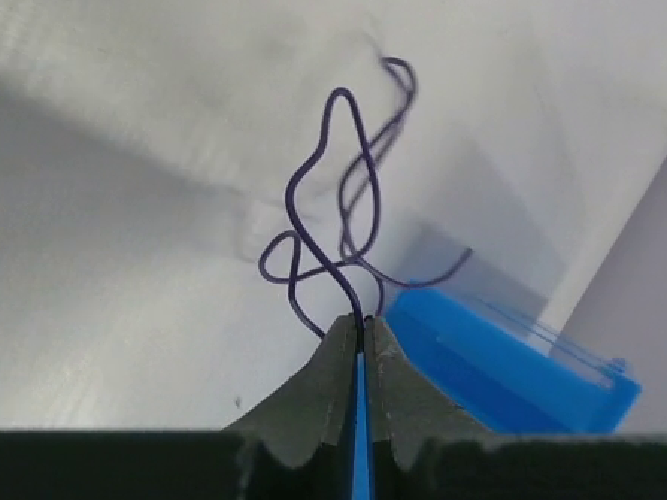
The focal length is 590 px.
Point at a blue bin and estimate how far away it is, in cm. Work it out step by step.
Pixel: (500, 363)
Endpoints: (386, 315), (617, 423)
Size in the image = √((617 - 386)² + (423 - 315)²) = 255 px
True size ≈ 10.9 cm
Distance = focal length · true size / size in the image = 590 · 10.9 / 255 = 25.2 cm
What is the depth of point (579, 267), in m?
0.74
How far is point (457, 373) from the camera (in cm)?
26.0
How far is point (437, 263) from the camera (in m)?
0.30
